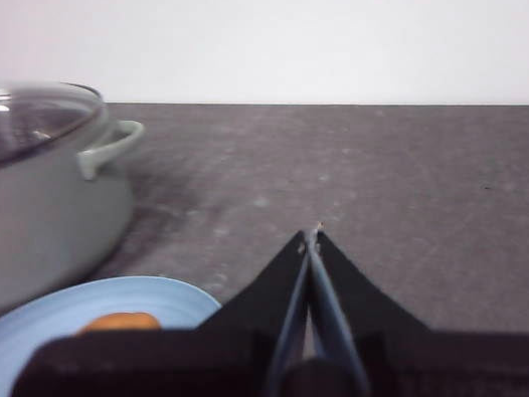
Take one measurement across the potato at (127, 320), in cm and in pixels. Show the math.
Actual size ≈ 4.1 cm
Opposite edges: (89, 323), (157, 319)
Size in pixels = √((157 − 89)² + (323 − 319)²) = 68 px
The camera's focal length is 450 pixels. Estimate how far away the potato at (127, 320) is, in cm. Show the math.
Distance from the camera = focal length × actual size ÷ size in pixels = 450 × 4.1 ÷ 68 = 27.1 cm
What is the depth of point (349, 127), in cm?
70.2
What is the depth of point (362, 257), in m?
0.41
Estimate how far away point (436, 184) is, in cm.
52.2
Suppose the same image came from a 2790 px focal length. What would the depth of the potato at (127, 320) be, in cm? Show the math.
Distance from the camera = focal length × actual size ÷ size in pixels = 2790 × 4.1 ÷ 68 = 168.2 cm
